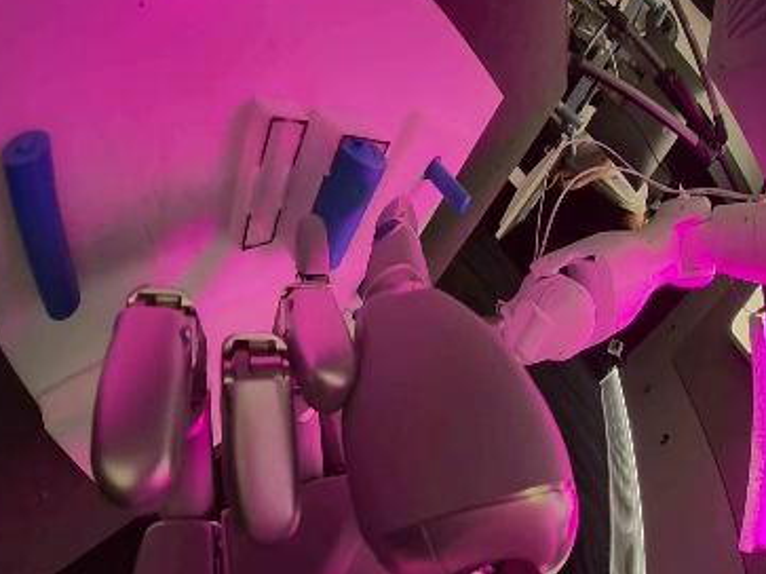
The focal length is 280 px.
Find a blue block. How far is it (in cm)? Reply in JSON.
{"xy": [347, 197], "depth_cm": 13.5}
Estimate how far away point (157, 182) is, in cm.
8.4
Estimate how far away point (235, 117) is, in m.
0.093
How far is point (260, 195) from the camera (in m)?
0.115
